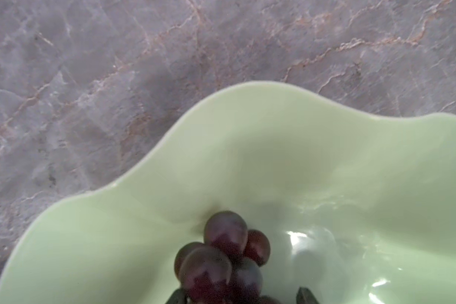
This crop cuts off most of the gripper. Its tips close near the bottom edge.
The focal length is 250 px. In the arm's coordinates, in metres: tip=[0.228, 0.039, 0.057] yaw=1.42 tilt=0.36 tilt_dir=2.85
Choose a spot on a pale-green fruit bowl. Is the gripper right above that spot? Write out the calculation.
Pale-green fruit bowl: at (404, 220)
Where the gripper would land: (238, 303)
Gap right in the image ≈ 0.075 m
Gap up in the image ≈ 0.023 m
Image right, in the arm's axes = (cos(yaw), sin(yaw)) = (cos(1.42), sin(1.42)) = (0.150, 0.989)
Image up, in the arm's axes = (-sin(yaw), cos(yaw)) = (-0.989, 0.150)
Move = gap right * image right + gap up * image up = 0.075 * (0.150, 0.989) + 0.023 * (-0.989, 0.150) = (-0.011, 0.078) m
New position = tip + move = (0.228, 0.039) + (-0.011, 0.078) = (0.217, 0.117) m
Distance to move = sqrt((-0.011)^2 + 0.078^2) = 0.079 m
Lined up (within 0.02 m)? 0.079 >= 0.02, so no
